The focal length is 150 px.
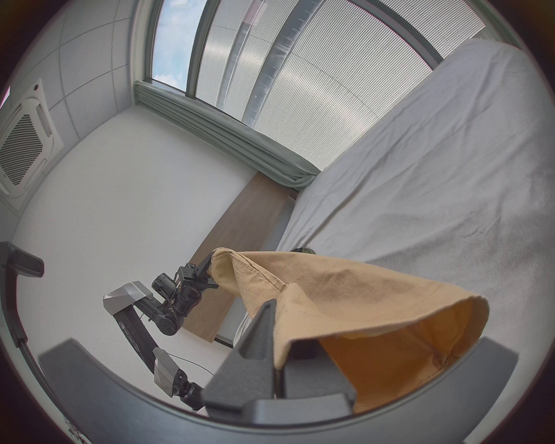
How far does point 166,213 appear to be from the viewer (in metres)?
0.99

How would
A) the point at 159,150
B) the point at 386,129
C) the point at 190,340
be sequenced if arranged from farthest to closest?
the point at 159,150, the point at 190,340, the point at 386,129

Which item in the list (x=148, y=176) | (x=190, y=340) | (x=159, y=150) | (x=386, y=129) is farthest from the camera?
(x=159, y=150)

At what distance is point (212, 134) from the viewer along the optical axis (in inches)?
50.17

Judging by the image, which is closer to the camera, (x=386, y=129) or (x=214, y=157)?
(x=386, y=129)

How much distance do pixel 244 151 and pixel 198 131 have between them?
58.5cm

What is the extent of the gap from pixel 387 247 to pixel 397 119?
0.73m

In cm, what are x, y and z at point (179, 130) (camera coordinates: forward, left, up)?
(133.6, 110.9, 103.6)

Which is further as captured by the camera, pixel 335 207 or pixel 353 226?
pixel 335 207

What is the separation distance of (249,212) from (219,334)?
3.102 ft

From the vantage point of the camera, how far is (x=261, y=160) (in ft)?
4.38

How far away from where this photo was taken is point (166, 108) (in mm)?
1154

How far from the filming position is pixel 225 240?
1066 millimetres

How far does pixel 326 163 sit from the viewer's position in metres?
1.30

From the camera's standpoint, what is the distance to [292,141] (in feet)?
4.15

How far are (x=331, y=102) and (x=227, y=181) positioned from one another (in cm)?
110.5

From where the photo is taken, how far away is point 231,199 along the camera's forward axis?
49.56 inches

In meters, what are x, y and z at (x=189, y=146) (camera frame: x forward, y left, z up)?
(1.310, 0.910, 0.778)

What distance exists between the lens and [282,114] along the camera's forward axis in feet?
3.65

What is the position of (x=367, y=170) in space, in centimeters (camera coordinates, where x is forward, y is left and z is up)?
(60.2, -41.0, 23.6)

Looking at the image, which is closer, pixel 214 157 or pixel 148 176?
pixel 148 176

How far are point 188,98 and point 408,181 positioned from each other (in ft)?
6.16

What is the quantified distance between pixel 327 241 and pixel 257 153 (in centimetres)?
108.4
